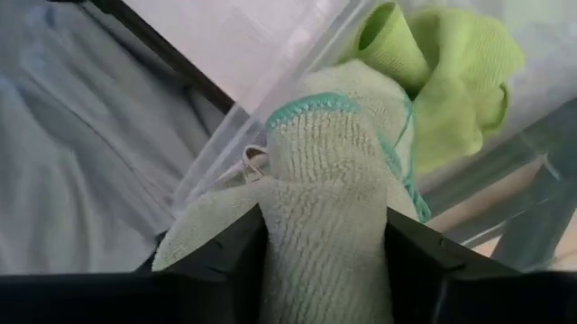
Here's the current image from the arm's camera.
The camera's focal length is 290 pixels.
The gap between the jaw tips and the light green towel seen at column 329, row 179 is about 27 mm.
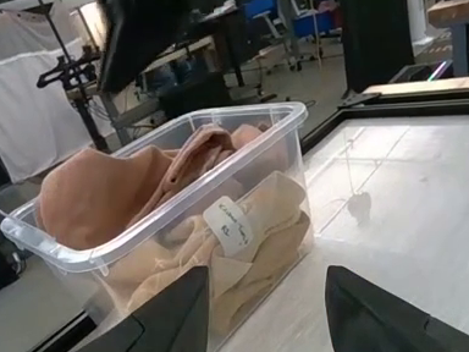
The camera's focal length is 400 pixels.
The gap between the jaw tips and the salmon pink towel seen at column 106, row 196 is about 256 mm.
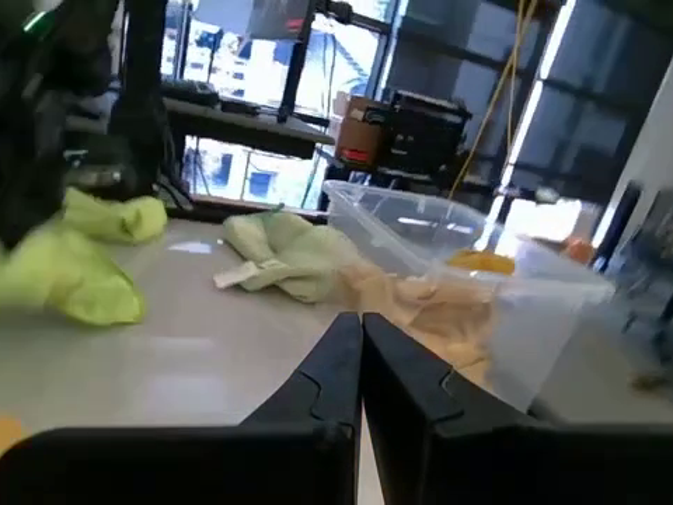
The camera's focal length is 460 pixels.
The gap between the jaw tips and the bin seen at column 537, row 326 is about 318 mm.
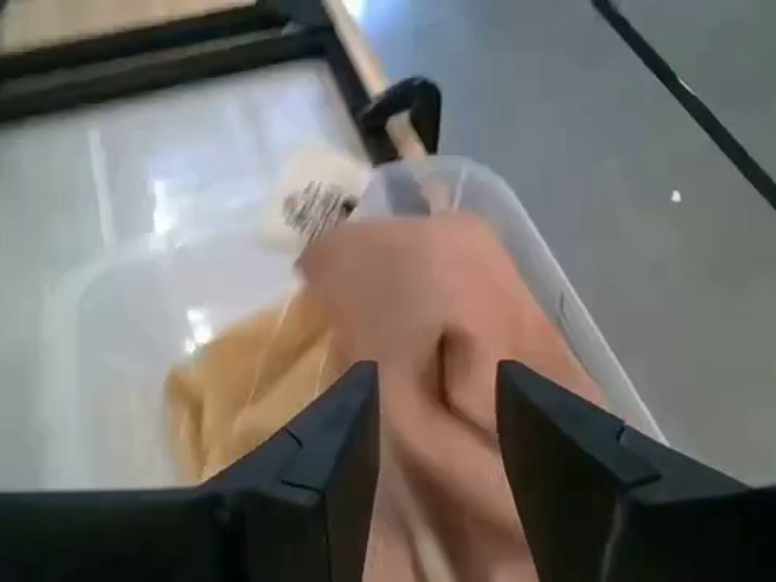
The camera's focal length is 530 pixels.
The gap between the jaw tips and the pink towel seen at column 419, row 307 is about 93 mm.
